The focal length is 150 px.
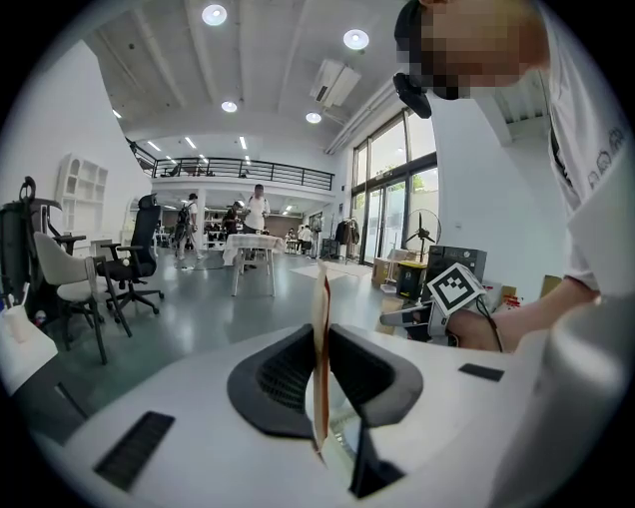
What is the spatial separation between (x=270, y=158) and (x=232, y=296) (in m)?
5.708

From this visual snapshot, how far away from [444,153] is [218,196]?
746.2cm

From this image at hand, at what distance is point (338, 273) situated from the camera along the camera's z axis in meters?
3.250

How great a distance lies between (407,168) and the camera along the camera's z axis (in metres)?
2.899

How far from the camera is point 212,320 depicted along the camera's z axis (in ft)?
3.551

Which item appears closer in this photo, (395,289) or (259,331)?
(259,331)

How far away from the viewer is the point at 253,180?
16.093 ft

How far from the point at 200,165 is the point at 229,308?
644.3 centimetres

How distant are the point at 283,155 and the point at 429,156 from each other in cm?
510.7

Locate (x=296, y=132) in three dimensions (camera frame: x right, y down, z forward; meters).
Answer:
(-0.861, -4.914, 5.082)

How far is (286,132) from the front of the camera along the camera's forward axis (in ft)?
16.454

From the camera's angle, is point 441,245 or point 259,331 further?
point 441,245

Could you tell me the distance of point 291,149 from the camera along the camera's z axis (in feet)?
17.500

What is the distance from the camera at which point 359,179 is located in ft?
15.718

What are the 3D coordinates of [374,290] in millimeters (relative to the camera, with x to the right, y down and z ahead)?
(923, 596, 2307)

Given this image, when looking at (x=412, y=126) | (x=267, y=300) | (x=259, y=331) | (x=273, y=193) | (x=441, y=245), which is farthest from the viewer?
(x=273, y=193)

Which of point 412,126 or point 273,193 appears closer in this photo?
point 412,126

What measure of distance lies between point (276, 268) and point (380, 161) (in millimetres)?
4172

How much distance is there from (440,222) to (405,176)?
160.0 cm

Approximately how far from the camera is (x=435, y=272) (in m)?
1.502

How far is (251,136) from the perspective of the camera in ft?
15.769

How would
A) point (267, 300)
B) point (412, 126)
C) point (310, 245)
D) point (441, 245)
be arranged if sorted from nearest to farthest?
point (267, 300) → point (441, 245) → point (412, 126) → point (310, 245)

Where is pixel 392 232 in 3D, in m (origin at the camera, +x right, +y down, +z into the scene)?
(1.888, -0.552, 3.536)
